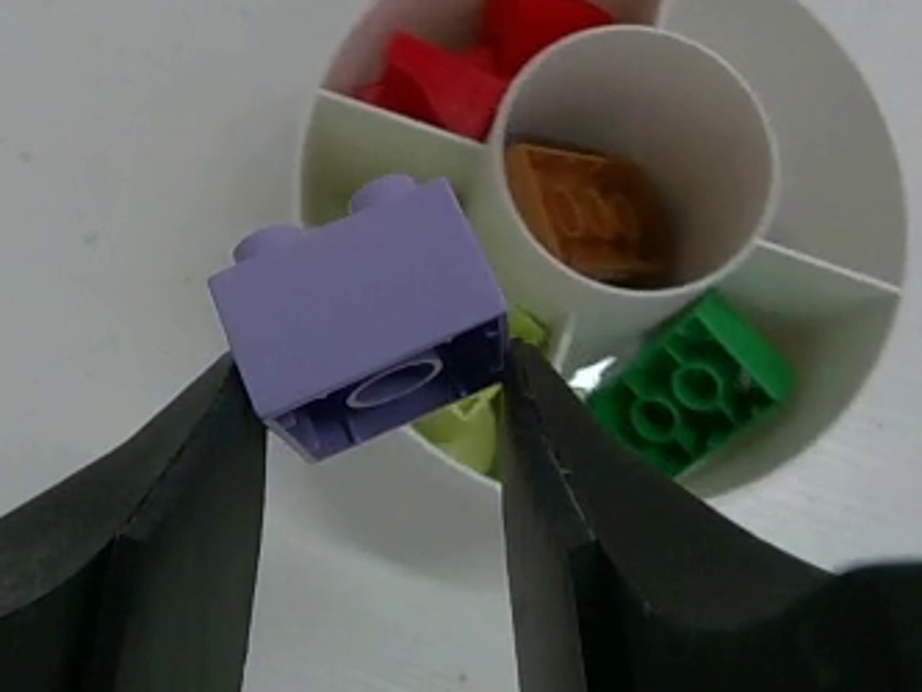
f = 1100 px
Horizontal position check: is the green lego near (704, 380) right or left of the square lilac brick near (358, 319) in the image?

Right

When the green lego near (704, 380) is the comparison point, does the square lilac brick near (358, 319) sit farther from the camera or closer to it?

Closer

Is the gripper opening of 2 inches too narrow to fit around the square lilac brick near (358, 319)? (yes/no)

No

